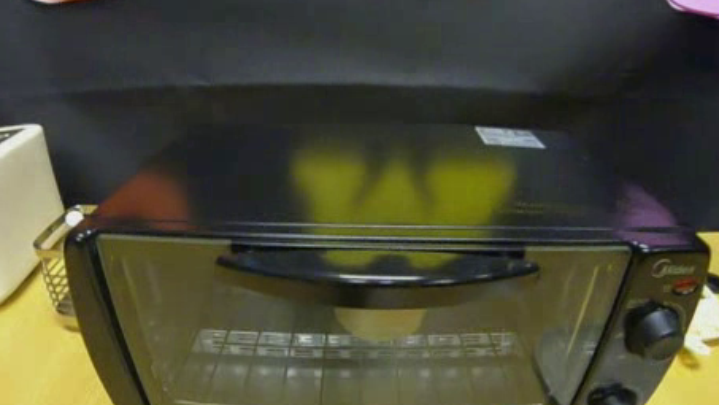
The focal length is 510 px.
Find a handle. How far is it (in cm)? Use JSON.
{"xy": [296, 273], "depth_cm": 19.5}
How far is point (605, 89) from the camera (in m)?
0.639
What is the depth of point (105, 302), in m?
0.223
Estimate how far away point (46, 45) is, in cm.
54.7
